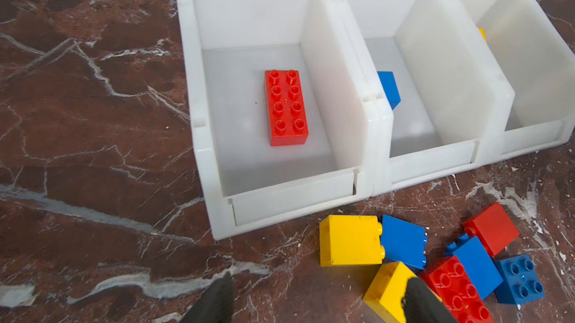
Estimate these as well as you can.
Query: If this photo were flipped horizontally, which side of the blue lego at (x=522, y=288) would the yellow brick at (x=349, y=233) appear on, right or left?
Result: right
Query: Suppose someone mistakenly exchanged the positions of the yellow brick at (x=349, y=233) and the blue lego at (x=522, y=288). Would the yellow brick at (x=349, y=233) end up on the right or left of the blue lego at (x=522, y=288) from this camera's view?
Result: right
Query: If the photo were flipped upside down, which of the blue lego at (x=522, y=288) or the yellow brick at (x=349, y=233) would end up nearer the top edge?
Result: the blue lego
